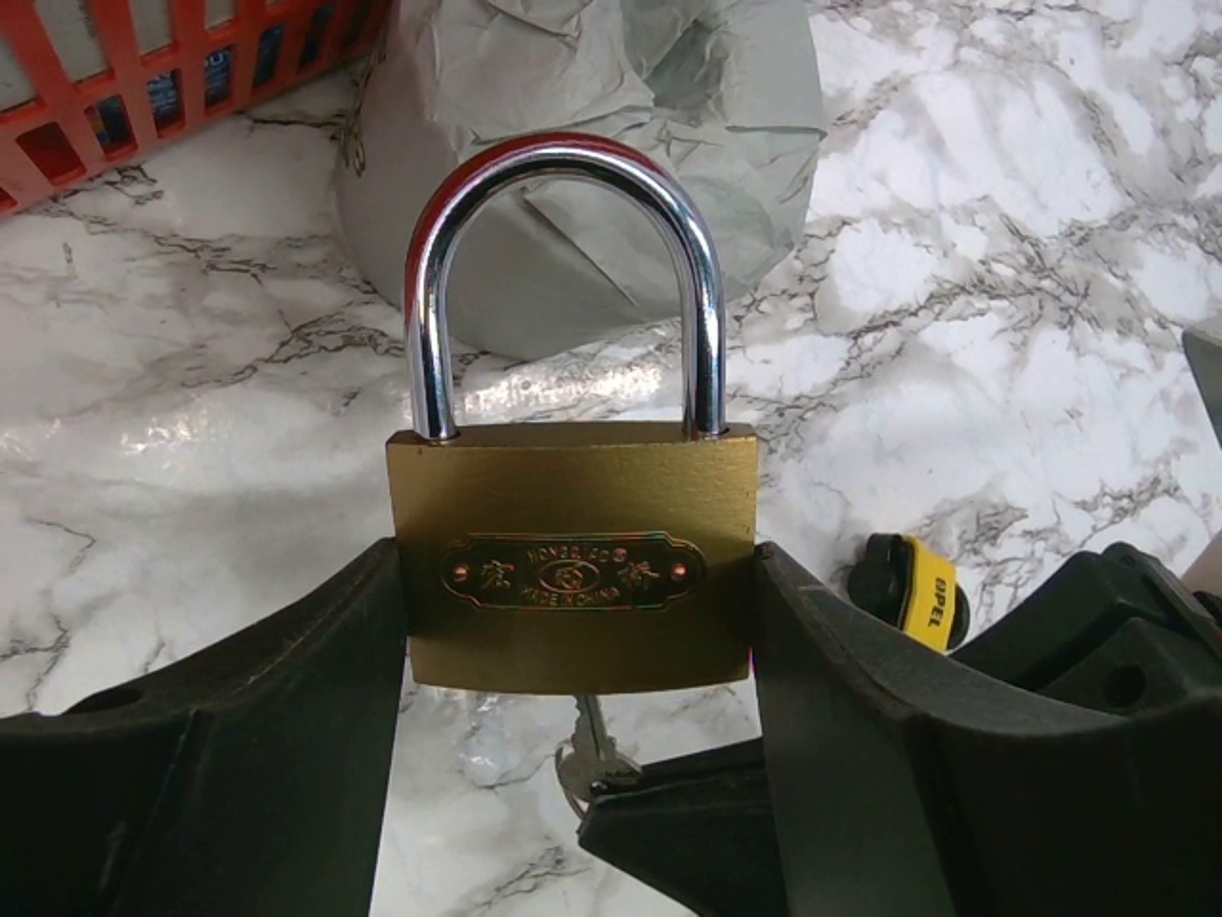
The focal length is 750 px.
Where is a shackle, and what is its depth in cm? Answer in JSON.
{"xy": [583, 157], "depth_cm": 12.0}
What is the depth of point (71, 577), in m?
0.21
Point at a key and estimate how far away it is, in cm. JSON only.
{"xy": [592, 765], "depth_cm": 16.6}
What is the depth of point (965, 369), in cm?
37.0
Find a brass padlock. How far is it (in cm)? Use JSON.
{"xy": [579, 553], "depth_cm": 13.2}
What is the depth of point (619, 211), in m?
0.16
